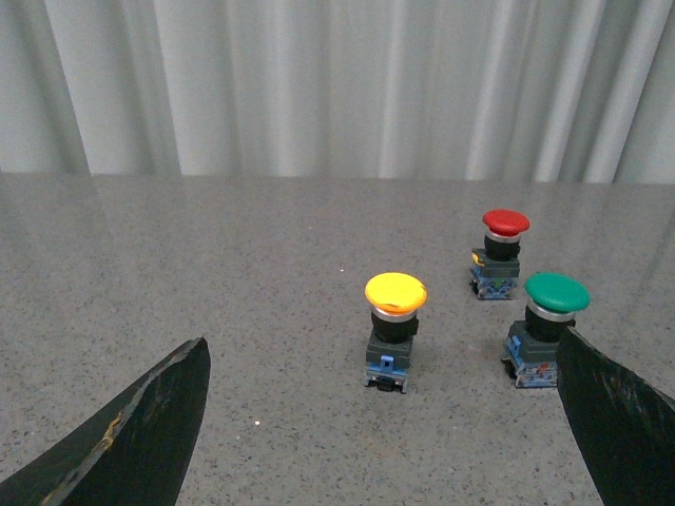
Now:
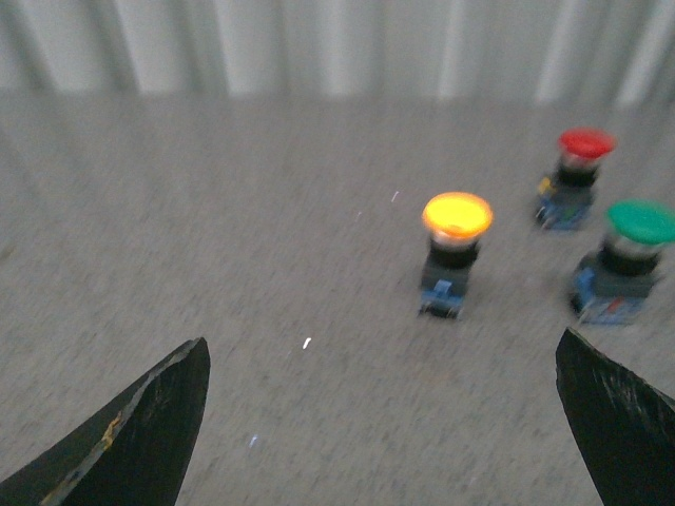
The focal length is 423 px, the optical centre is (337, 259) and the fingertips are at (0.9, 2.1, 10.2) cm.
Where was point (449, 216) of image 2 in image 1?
[387, 295]
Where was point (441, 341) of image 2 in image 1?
[387, 415]
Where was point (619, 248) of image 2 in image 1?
[538, 317]
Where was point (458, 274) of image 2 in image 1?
[399, 349]
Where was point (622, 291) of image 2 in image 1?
[546, 357]
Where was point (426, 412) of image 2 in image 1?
[376, 490]
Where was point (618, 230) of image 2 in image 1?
[535, 302]
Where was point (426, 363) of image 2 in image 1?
[374, 438]
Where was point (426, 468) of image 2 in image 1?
out of view
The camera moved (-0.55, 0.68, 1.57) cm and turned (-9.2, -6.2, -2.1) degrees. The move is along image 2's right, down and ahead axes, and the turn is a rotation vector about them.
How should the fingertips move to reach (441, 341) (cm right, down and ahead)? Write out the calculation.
Same point in image 1: (387, 415)
Lens distortion: small
Corrected for the turn = (387, 415) rotated by (9.2, 6.2, 2.1) degrees = (427, 346)
Shift in x = 427 - 441 = -14 px
Pixels from centre = 427 - 337 = 90 px
Depth = (focal length * move right - pixels from centre * move ahead) / shift = (423 * (-0.55) - 90 * 1.57) / (-14) = (-232.65 - 141.3) / (-14) = -373.95 / (-14) = 26.7 cm
Right of the camera = (x - centre x) * depth / focal length = (441 - 337) * 26.7 / 423 = 6.6 cm
Down from the camera = (y - centre y) * depth / focal length = (341 - 259) * 26.7 / 423 = 5.2 cm
From the fingertips = (right, down, depth) - fingertips = (6.6, 5.2, 26.7) - (0.9, 2.1, 10.2) = (5.7, 3.1, 16.5) cm
Between the fingers? no
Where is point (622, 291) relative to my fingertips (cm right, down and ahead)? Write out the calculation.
Same point in image 1: (546, 357)
Lens distortion: small
Corrected for the turn = (546, 357) rotated by (9.2, 6.2, 2.1) degrees = (597, 300)
Shift in x = 597 - 622 = -25 px
Pixels from centre = 597 - 337 = 260 px
Depth = (focal length * move right - pixels from centre * move ahead) / shift = (423 * (-0.55) - 260 * 1.57) / (-25) = (-232.65 - 408.2) / (-25) = -640.85 / (-25) = 25.6 cm
Right of the camera ≈ 17.5 cm
Down from the camera ≈ 2.0 cm
From the fingertips = (right, down, depth) - fingertips = (17.5, 2.0, 25.6) - (0.9, 2.1, 10.2) = (16.6, -0.1, 15.4) cm
Between the fingers? no
